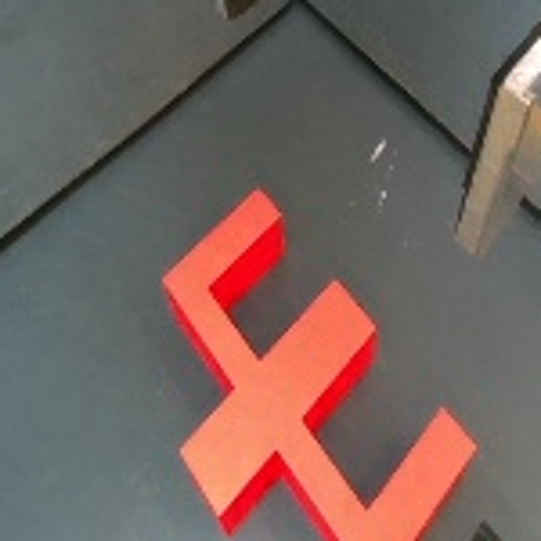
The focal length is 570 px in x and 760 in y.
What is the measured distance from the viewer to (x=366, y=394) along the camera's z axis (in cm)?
30.4

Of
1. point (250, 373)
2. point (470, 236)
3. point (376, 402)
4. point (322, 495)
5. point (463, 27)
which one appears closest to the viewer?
point (470, 236)

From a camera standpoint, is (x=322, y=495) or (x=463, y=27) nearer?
(x=322, y=495)

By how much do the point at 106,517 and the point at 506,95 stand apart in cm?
25.1

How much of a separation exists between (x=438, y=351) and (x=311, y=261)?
0.083 m

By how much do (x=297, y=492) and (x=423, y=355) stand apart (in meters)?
0.091

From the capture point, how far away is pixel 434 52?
36.7cm

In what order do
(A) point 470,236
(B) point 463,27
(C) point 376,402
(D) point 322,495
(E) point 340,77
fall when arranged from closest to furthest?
(A) point 470,236, (D) point 322,495, (C) point 376,402, (B) point 463,27, (E) point 340,77

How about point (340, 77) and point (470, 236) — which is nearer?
point (470, 236)

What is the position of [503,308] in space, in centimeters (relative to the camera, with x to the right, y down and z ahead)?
(13.4, 1.7, 31.8)

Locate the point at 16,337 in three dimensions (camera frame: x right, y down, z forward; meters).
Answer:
(-0.142, 0.027, 0.332)

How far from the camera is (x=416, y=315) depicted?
0.321 meters

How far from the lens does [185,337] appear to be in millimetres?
325

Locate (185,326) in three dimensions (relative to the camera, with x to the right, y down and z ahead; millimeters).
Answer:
(-45, 22, 314)

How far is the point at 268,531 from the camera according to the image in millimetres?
280

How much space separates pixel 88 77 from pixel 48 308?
110mm

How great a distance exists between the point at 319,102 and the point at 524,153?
11.40 inches

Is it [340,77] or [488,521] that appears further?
[340,77]

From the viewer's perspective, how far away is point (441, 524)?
0.275 meters

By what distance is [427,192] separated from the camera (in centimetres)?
35.4

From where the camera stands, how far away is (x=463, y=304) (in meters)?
0.321

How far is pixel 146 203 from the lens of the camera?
0.364 metres

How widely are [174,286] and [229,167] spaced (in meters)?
0.092
